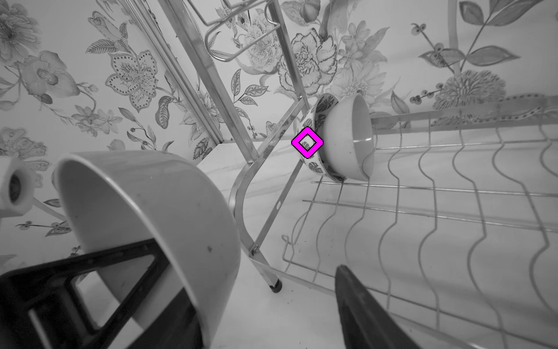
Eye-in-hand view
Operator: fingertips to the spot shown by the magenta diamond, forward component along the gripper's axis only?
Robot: ~17.6 cm
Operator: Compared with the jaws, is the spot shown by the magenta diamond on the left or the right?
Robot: Right
